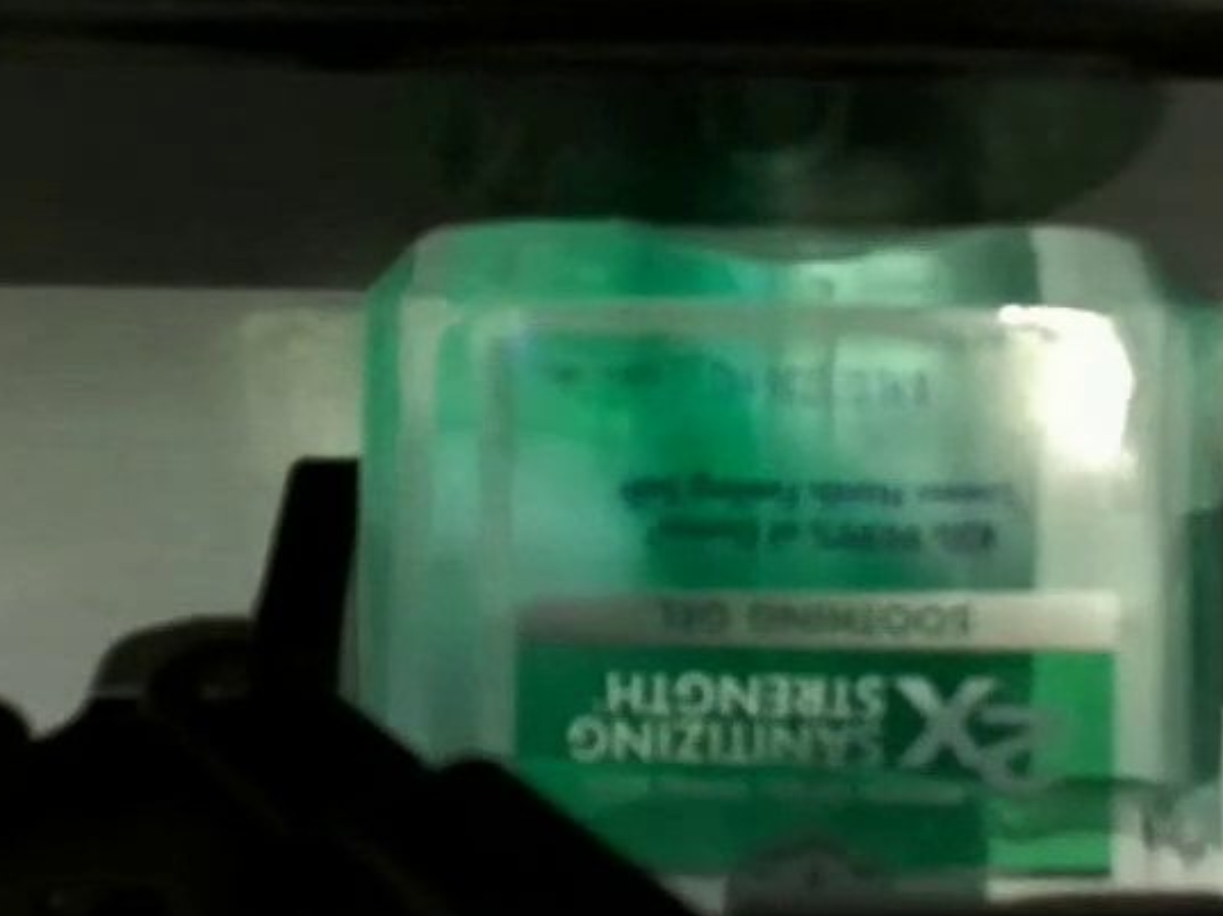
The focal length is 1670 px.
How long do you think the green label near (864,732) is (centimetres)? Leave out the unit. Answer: 4.6
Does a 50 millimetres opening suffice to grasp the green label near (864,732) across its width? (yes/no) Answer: yes
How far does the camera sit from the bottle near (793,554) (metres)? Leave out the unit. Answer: 0.133
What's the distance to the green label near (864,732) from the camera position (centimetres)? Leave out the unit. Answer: 12.9
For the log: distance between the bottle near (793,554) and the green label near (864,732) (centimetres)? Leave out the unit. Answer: 1.4
